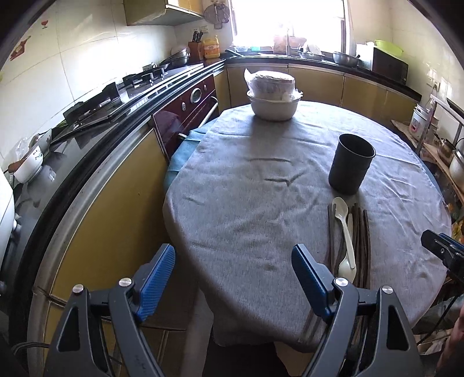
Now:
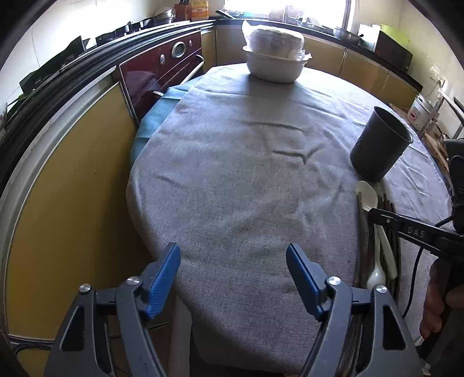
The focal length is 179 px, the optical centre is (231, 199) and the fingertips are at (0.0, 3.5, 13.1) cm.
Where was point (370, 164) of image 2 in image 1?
[339, 181]
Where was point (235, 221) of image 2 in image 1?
[235, 224]
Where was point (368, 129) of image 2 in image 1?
[336, 154]
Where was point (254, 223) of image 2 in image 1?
[247, 225]
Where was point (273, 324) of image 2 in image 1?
[257, 290]
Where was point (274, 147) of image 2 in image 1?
[266, 176]
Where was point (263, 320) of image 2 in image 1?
[250, 287]
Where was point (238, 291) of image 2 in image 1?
[235, 267]
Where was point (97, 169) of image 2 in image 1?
[140, 191]
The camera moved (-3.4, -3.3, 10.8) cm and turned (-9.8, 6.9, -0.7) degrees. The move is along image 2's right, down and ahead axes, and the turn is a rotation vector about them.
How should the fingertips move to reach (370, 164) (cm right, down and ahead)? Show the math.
Match in image 1: (339, 181)
Lens distortion: too large to triangulate
Depth by eye ≈ 21.0 cm
Right of the camera ≈ 21.3 cm
Down from the camera ≈ -5.4 cm
From the fingertips = (right, down, depth) - fingertips = (21.3, -5.4, 21.0) - (0.0, 3.5, 13.1) = (21.3, -8.9, 7.9) cm
Between the fingers? no
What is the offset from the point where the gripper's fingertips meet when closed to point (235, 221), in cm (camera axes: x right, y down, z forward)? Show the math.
Match in image 1: (235, 224)
Lens distortion: small
Without the rotation = (235, 224) rotated by (9.8, -6.9, 0.7) degrees = (213, 193)
Shift in y = 193 - 221 = -28 px
Pixels from centre = 193 - 199 = -6 px
Depth = (focal length × move down - pixels from centre × move ahead) / shift = (179 × (-3.3) - (-6) × 10.8) / (-28) = (-590.7 - (-64.8)) / (-28) = -525.9 / (-28) = 18.8 cm
Right of the camera = (x - centre x) × depth / focal length = (235 - 231) × 18.8 / 179 = 0.4 cm
Down from the camera = (y - centre y) × depth / focal length = (221 - 199) × 18.8 / 179 = 2.3 cm
From the fingertips = (right, down, depth) - fingertips = (0.4, 2.3, 18.8) - (0.0, 3.5, 13.1) = (0.4, -1.2, 5.7) cm
Between the fingers? no
